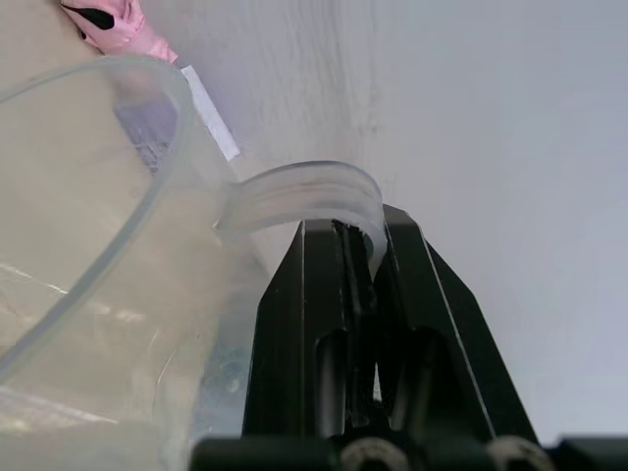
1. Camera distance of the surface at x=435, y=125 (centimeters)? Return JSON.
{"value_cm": 60.0}
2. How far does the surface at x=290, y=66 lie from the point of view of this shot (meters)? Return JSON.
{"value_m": 0.598}
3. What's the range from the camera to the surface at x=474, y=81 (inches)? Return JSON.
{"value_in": 21.7}
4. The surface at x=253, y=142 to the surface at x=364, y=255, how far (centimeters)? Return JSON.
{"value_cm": 61.6}
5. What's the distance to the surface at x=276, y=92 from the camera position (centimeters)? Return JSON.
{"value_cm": 61.9}
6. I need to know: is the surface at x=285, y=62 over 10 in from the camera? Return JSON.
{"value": true}
